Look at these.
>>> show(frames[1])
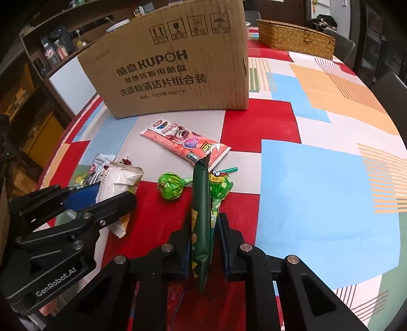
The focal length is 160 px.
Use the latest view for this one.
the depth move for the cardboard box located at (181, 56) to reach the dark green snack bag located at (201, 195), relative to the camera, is closer
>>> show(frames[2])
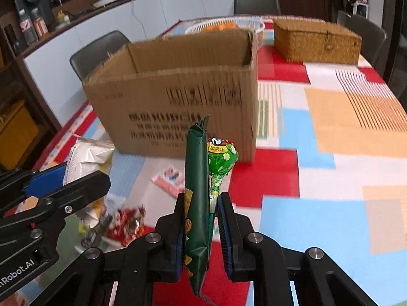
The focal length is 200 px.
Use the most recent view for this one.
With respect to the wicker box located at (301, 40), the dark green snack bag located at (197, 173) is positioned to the left in the frame.
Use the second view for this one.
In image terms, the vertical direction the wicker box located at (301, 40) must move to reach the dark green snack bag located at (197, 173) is down.
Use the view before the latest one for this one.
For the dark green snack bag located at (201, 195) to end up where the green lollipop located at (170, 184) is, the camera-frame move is 0.029 m left, 0.004 m up and 0.050 m forward.
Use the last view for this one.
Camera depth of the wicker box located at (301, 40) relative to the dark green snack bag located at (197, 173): farther.
